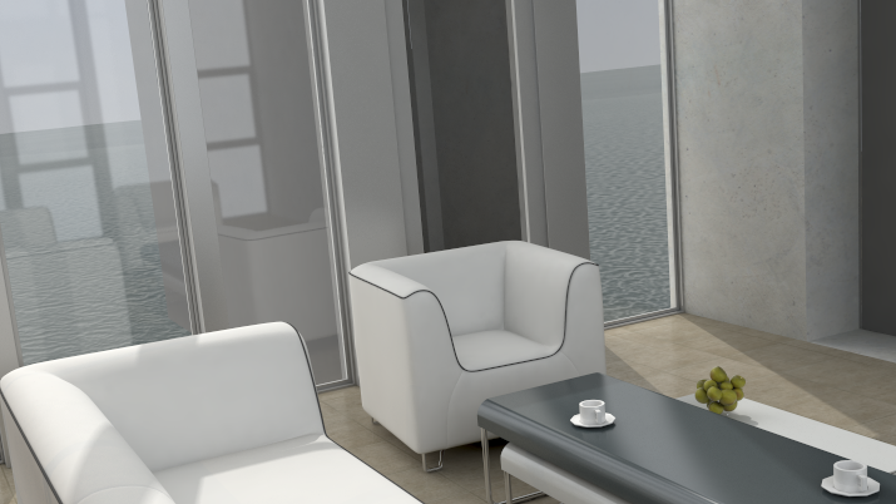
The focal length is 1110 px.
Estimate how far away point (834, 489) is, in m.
2.703
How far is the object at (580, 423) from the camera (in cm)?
336.1
